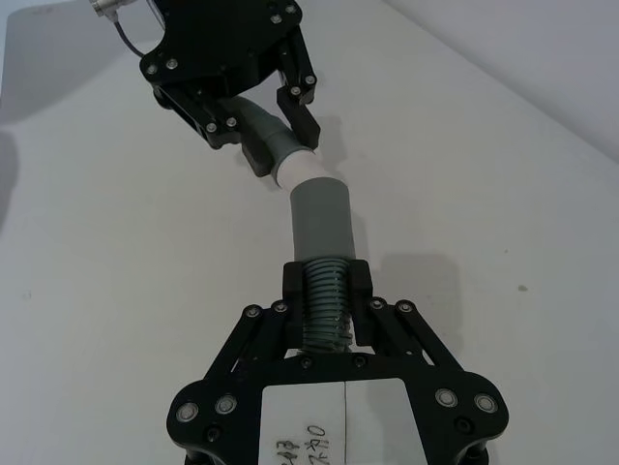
Prompt: closer to camera: point (515, 368) or point (335, 391)? Reply in plain English.
Response: Between point (335, 391) and point (515, 368), the nearer to the camera turns out to be point (335, 391).

Prompt: Along the viewing direction, how far away is point (140, 405)? Reply in plain English.
Response: Seen from the camera, point (140, 405) lies at a depth of 9.1 inches.

Prompt: What distance is there between point (475, 195) and point (335, 391)? Reply in plain English.
Response: In the real scene, point (475, 195) and point (335, 391) are separated by 9.5 inches, point to point.

Prompt: Along the viewing direction, how far away is point (129, 423)? Reply in plain English.
Response: The distance between the lens and point (129, 423) is 8.8 inches.

Prompt: What's nearer the camera in this picture, point (475, 195) or point (393, 402)? Reply in plain English.
Response: Of point (475, 195) and point (393, 402), the shallower in depth is point (393, 402).

